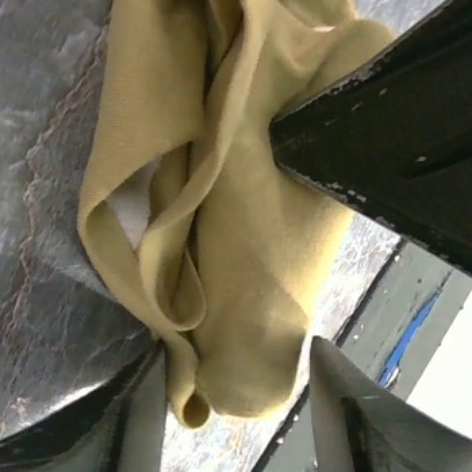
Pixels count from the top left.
1. distance from fingertips to the olive fabric at (223, 41)?
The olive fabric at (223, 41) is 7.9 cm away.
